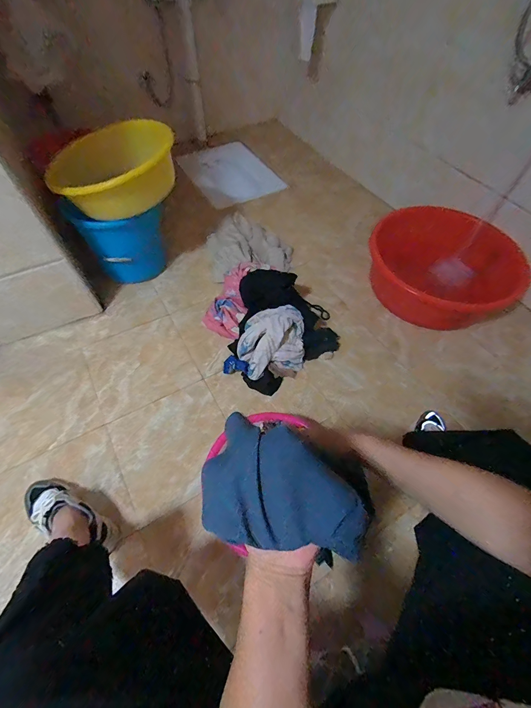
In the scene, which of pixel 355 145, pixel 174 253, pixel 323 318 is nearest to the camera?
pixel 323 318

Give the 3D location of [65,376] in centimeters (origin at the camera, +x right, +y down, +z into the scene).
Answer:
(-57.2, 6.4, 88.5)

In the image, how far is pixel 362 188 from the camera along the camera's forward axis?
65.99 inches

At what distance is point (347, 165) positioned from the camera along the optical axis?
169.6 cm

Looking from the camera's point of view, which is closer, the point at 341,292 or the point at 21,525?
the point at 21,525

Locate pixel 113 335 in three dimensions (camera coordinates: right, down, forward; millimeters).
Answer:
(-477, -58, 970)

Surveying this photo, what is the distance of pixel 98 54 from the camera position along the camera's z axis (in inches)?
53.37

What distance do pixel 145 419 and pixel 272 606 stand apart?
697 mm

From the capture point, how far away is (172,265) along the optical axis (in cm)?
128.0

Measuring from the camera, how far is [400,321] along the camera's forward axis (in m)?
1.122

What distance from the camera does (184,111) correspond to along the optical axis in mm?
1624

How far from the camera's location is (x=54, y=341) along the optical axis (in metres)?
0.949

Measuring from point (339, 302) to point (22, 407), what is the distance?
3.501 feet

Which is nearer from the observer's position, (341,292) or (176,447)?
(176,447)

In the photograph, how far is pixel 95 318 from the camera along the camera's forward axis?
1049 mm

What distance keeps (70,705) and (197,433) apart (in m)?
0.577

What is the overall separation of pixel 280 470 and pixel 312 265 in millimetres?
1098

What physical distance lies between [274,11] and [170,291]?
53.15 inches

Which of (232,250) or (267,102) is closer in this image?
(232,250)

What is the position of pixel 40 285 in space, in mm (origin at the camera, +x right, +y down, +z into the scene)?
(-661, -201, 908)

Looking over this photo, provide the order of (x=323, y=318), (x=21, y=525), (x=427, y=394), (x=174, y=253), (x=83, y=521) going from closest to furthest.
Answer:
(x=83, y=521) → (x=21, y=525) → (x=427, y=394) → (x=323, y=318) → (x=174, y=253)

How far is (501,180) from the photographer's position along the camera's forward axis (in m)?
1.138

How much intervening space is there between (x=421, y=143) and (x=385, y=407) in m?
1.124
